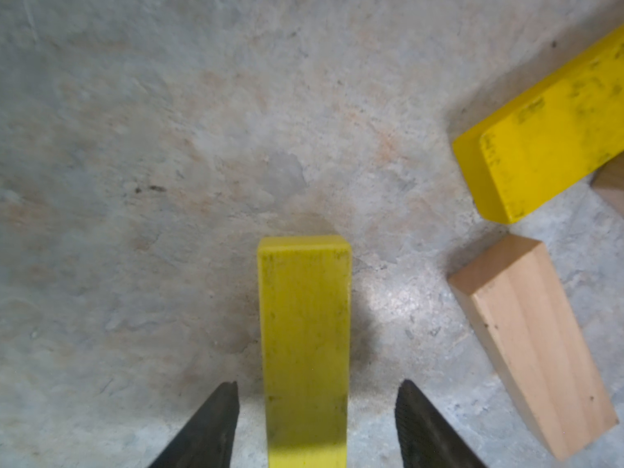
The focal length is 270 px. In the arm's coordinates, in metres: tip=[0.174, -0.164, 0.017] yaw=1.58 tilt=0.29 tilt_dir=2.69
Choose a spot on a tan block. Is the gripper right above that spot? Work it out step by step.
Tan block: at (530, 342)
Spot straight below the gripper: (317, 390)
Offset right in the picture ≈ 0.075 m
Offset up in the picture ≈ 0.014 m
Picture right, in the arm's axes = (cos(yaw), sin(yaw)) = (cos(1.58), sin(1.58)) = (-0.009, 1.000)
Picture up, in the arm's axes = (-sin(yaw), cos(yaw)) = (-1.000, -0.009)
Move = offset right * picture right + offset up * picture up = 0.075 * (-0.009, 1.000) + 0.014 * (-1.000, -0.009) = (-0.015, 0.075) m
Goal = tip + move = (0.174, -0.164) + (-0.015, 0.075) = (0.159, -0.089) m
Length of the move = sqrt((-0.015)^2 + 0.075^2) = 0.076 m
Lined up (within 0.02 m)? 0.076 >= 0.02, so no
